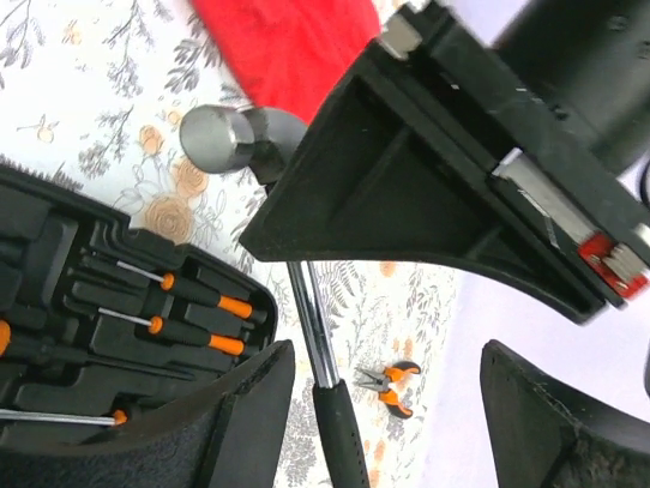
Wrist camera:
Does the left side of the frame lie nearer to the tool case at (65, 242) than the right side does?
a: no b: yes
b
To spot the tool case at (65, 242) near the beginning of an edge-to-edge sweep of the photo, should the sweep begin at the right or left edge?
a: left b: right
a
